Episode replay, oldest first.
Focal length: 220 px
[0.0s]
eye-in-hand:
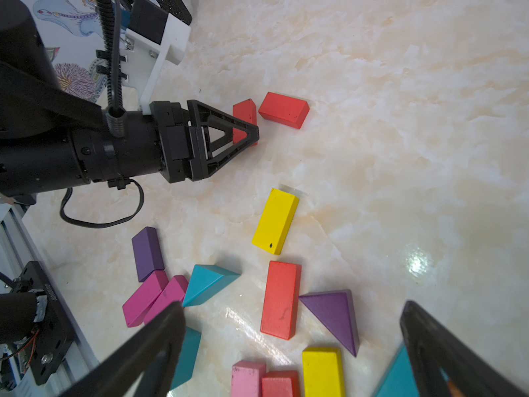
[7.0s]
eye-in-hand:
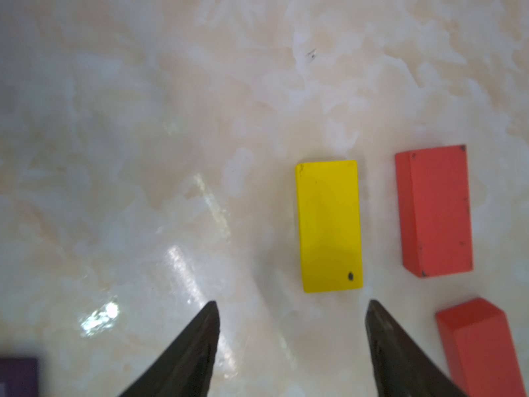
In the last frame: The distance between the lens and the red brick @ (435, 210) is 4.3 in.
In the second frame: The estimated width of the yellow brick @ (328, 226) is 1.2 in.
